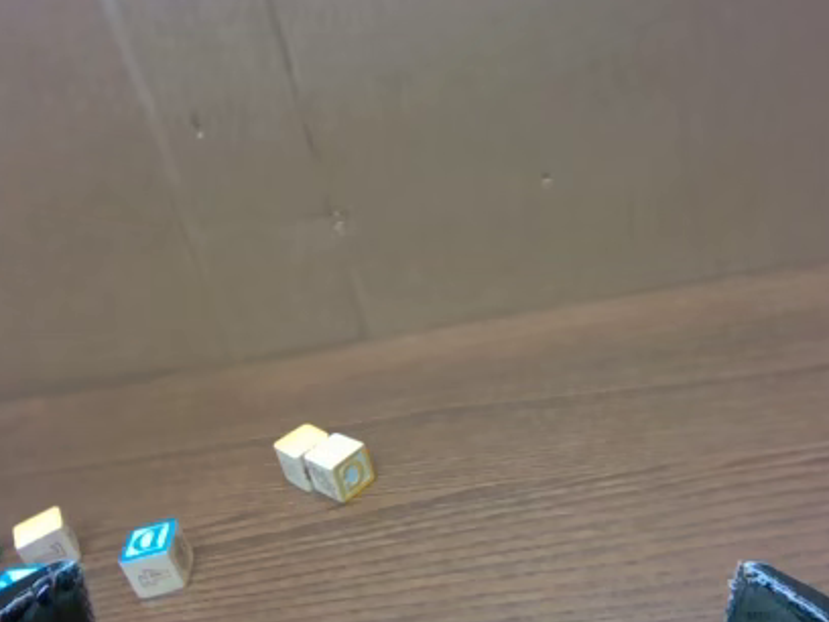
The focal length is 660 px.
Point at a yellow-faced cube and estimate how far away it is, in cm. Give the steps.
Location: (340, 468)
Endpoints: (313, 485), (367, 449)
Size in the image = √((367 − 313)² + (485 − 449)²) = 65 px
Physical size ≈ 4.3 cm
Distance = focal length × physical size / size in the image = 660 × 4.3 / 65 = 43.7 cm
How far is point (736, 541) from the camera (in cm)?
31.7
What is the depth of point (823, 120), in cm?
51.2
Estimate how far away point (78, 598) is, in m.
0.09
